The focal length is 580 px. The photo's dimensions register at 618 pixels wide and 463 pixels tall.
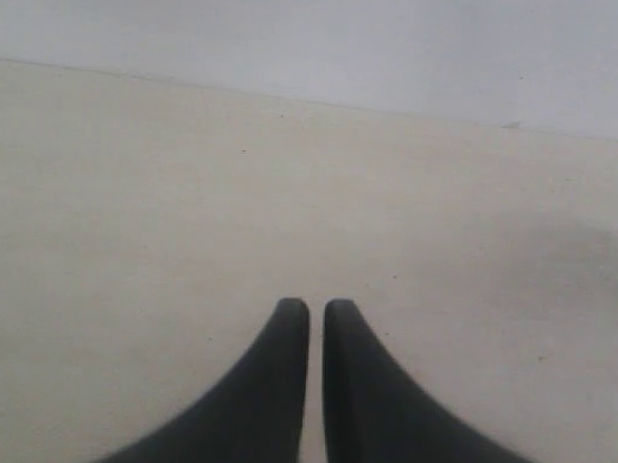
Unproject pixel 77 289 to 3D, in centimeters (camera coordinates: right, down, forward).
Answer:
(-14.5, 3.6, 37.7)

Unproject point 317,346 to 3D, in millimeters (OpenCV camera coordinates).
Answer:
(1, 20, 104)

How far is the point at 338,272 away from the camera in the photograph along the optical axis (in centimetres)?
42.5

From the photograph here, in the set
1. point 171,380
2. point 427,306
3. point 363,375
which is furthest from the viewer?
point 427,306

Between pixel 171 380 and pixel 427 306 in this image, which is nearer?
pixel 171 380

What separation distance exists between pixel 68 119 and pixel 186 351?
312 millimetres

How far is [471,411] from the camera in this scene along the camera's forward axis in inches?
13.43

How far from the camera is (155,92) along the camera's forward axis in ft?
2.064

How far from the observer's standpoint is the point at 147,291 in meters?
0.383

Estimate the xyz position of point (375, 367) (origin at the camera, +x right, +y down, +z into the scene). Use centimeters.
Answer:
(1.0, 2.0, 8.8)

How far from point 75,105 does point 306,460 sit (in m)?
0.429

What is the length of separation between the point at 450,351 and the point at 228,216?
19.9 cm

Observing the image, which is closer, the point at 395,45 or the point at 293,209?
the point at 293,209

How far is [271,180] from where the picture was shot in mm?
517

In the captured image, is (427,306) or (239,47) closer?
(427,306)

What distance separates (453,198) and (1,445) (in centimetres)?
39.8

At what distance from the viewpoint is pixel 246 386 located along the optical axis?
8.1 centimetres

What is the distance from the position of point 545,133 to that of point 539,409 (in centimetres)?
44.0

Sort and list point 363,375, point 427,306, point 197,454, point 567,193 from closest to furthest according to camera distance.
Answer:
point 197,454
point 363,375
point 427,306
point 567,193

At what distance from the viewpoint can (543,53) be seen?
0.637 metres

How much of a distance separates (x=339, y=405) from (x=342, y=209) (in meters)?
0.420

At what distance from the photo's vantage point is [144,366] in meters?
0.335

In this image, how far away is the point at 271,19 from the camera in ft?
2.010
